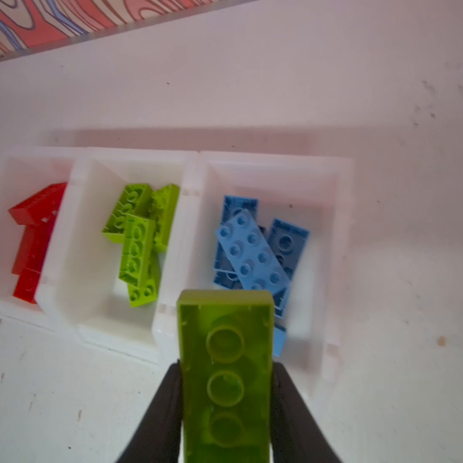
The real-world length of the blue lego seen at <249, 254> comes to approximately 64 millimetres.
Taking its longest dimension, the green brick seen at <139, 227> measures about 65 millimetres.
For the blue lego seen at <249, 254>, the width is 31 millimetres.
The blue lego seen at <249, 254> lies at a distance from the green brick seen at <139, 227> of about 117 millimetres.
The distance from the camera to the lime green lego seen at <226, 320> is 80 millimetres.
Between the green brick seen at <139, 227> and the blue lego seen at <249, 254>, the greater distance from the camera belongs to the green brick.
